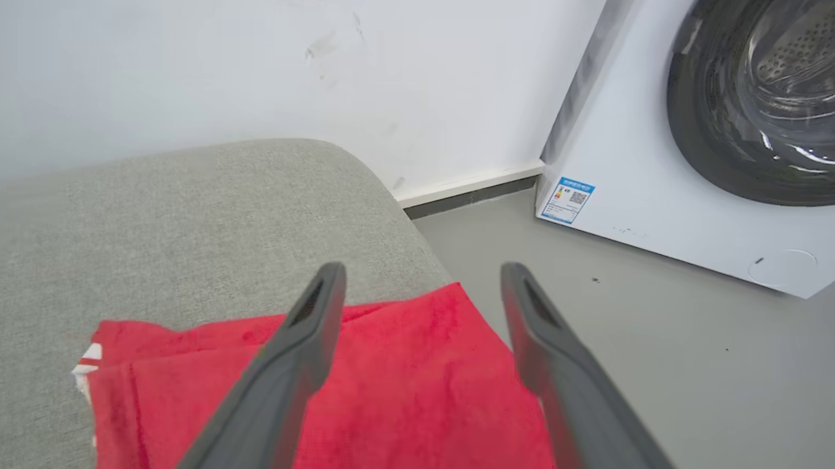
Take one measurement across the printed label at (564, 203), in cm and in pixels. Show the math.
Physical size ~ 9.6 cm
Edge pixels: (556, 219), (578, 181)
Size in pixels = sqrt((578 - 556)**2 + (219 - 181)**2) = 44 px
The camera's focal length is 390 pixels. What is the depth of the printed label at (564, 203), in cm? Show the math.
Distance from the camera = focal length * physical size / size in pixels = 390 * 9.6 / 44 = 85.1 cm
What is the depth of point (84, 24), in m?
0.385
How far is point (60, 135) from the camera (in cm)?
43.9
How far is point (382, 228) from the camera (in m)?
0.332
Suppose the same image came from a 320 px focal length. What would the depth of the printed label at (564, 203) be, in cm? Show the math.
Distance from the camera = focal length * physical size / size in pixels = 320 * 9.6 / 44 = 69.8 cm
